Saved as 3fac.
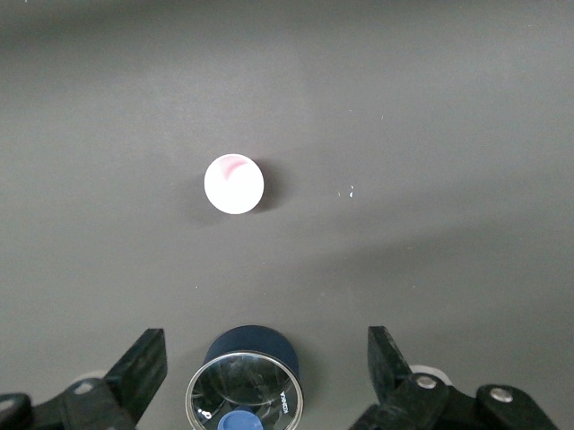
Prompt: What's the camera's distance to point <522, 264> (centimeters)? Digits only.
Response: 54.7

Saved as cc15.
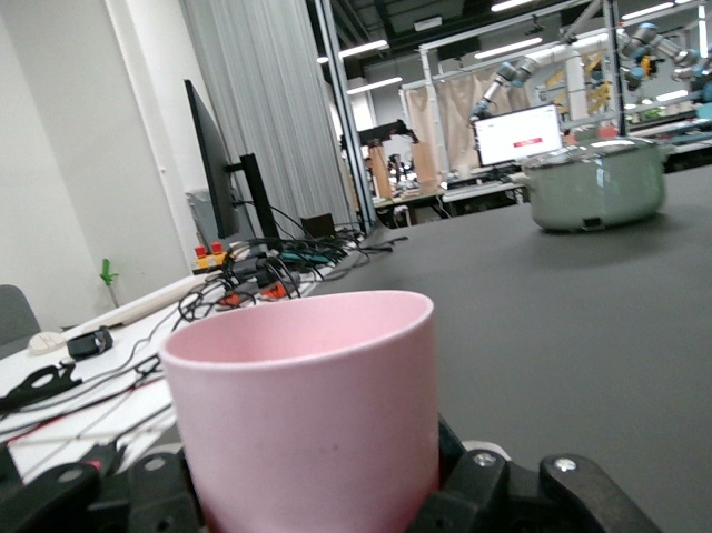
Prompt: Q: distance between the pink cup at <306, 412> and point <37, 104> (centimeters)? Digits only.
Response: 300.8

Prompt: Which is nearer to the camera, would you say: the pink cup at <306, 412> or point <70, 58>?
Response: pink cup at <306, 412>

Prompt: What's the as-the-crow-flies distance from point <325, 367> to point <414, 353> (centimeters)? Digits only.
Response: 2.2

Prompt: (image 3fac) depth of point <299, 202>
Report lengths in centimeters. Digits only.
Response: 52.5

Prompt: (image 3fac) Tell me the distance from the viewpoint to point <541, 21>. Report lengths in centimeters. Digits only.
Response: 47.4

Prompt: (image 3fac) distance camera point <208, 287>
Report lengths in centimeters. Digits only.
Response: 55.2

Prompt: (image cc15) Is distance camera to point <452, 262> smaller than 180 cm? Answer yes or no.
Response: yes

